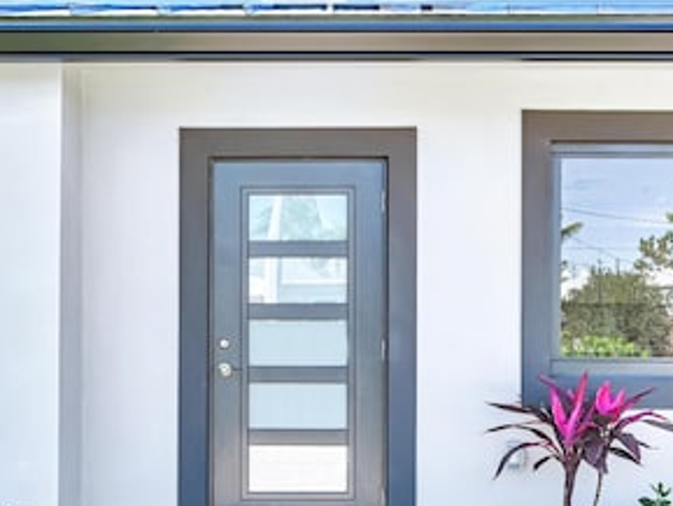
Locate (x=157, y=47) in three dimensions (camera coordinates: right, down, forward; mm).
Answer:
(-848, -963, 5151)

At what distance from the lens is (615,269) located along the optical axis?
19.0 feet

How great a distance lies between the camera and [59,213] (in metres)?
5.26

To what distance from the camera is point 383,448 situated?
223 inches

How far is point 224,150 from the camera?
5.69 m

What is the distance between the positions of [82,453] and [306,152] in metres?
1.97

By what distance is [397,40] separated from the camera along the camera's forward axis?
16.7ft

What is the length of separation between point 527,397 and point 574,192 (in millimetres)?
1116

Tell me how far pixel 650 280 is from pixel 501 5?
5.72ft

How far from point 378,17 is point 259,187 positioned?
4.02 feet

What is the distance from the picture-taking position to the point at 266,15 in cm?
495

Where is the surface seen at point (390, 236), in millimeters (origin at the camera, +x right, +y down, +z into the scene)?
(278, -82, 5692)

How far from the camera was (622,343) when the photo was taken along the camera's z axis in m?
5.77

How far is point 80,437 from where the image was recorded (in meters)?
5.57

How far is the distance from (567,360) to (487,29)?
6.00ft

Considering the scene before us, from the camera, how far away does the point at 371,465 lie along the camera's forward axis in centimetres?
567

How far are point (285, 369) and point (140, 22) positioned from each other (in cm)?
193

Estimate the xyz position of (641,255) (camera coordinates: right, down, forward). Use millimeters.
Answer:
(1612, 17, 5800)
